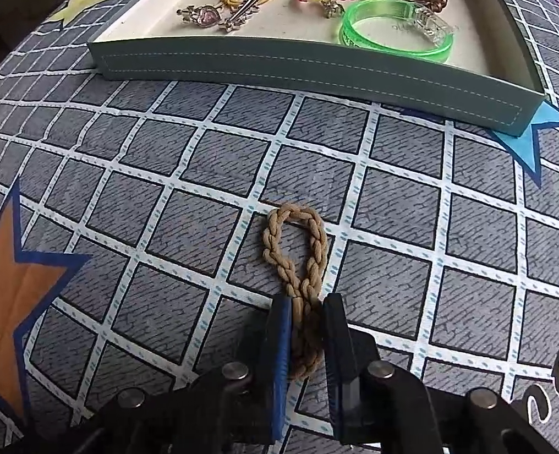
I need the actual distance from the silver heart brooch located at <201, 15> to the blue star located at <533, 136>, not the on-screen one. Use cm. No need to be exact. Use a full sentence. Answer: Measured in 3D, the distance from the silver heart brooch located at <201, 15> to the blue star located at <533, 136> is 25 cm.
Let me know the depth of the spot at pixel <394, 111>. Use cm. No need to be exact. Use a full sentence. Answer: Looking through the camera, the spot at pixel <394, 111> is about 17 cm away.
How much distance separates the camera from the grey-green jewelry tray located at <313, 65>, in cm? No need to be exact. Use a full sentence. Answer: The grey-green jewelry tray located at <313, 65> lies at roughly 16 cm from the camera.
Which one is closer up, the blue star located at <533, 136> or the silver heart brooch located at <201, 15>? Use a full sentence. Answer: Looking at the blue star located at <533, 136> and the silver heart brooch located at <201, 15>, the camera sits closer to the blue star.
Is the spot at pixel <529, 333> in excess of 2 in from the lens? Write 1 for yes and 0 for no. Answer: 1
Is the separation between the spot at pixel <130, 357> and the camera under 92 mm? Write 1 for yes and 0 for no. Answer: 0
